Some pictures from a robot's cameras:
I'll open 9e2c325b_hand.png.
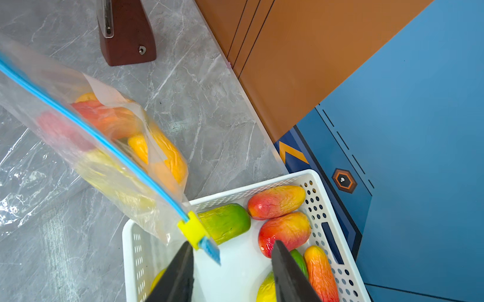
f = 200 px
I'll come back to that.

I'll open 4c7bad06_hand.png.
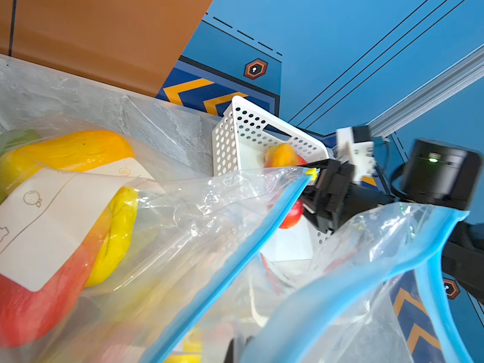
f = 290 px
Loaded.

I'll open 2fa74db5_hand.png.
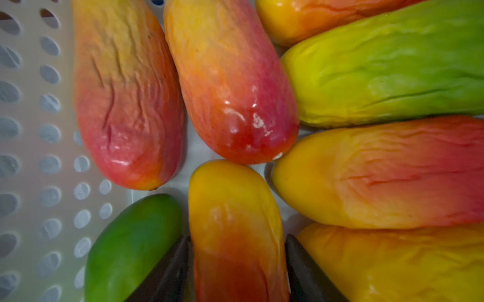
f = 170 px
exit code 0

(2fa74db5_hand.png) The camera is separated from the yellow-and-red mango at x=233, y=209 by eight centimetres.
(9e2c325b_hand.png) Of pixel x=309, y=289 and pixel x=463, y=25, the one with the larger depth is pixel x=463, y=25.
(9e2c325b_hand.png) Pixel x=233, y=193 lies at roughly thirty-three centimetres from the camera.
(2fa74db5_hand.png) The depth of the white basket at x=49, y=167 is eight centimetres.
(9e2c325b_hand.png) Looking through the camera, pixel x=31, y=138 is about thirty-two centimetres away.
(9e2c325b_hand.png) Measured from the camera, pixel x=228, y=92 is fifty-one centimetres away.
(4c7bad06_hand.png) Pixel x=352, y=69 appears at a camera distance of fifty-nine centimetres.
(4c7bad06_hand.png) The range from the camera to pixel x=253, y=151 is fifty-nine centimetres.
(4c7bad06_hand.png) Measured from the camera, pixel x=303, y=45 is fifty-one centimetres away.
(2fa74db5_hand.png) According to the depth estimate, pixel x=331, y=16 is nine centimetres from the camera.
